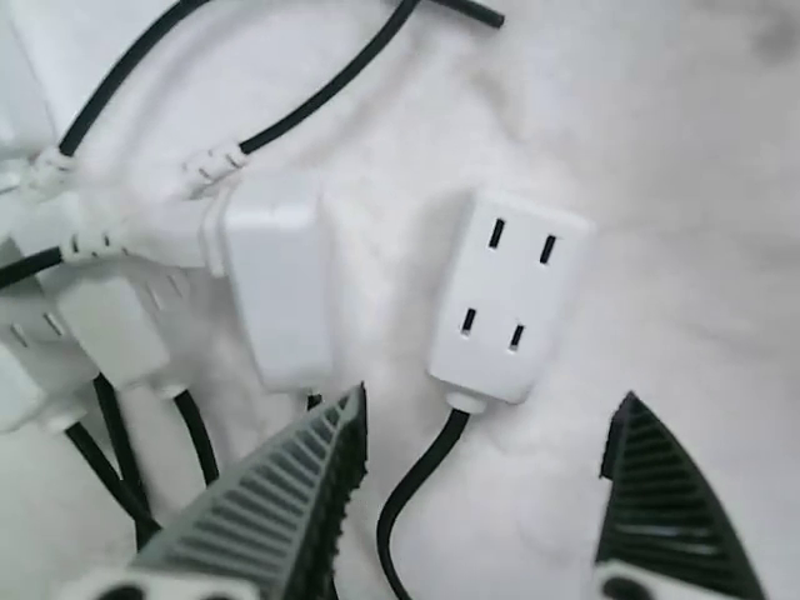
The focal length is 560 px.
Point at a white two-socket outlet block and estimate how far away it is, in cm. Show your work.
Pixel: (506, 300)
Endpoints: (470, 391), (536, 207)
Apparent size = sqrt((536 - 470)^2 + (391 - 207)^2) = 195 px
Real size: about 4.9 cm
Distance = focal length * real size / apparent size = 560 * 4.9 / 195 = 14.1 cm
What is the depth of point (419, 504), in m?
0.173
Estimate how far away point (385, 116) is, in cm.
14.6
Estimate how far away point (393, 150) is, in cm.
14.8
